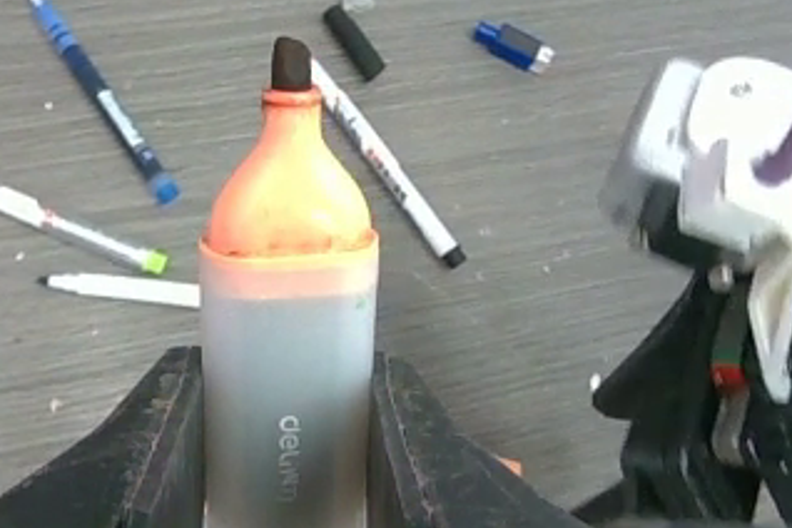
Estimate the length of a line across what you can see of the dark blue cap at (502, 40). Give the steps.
Real size ≈ 4.2 cm
Endpoints: (474, 26), (549, 64)
Size in pixels = √((549 − 474)² + (64 − 26)²) = 84 px
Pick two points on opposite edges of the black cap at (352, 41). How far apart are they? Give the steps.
Real size ≈ 4.2 cm
Endpoints: (328, 7), (377, 77)
Size in pixels = √((377 − 328)² + (77 − 7)²) = 85 px
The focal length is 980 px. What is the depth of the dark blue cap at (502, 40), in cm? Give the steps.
Depth = focal length × real size / size in pixels = 980 × 4.2 / 84 = 49.0 cm
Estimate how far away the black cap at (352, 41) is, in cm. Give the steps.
Depth = focal length × real size / size in pixels = 980 × 4.2 / 85 = 48.4 cm
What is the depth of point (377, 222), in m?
0.45
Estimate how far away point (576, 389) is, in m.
0.44
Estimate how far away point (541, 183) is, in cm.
47.5
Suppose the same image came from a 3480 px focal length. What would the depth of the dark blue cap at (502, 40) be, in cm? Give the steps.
Depth = focal length × real size / size in pixels = 3480 × 4.2 / 84 = 174.0 cm
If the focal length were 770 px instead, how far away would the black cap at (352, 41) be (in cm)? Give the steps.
Depth = focal length × real size / size in pixels = 770 × 4.2 / 85 = 38.0 cm
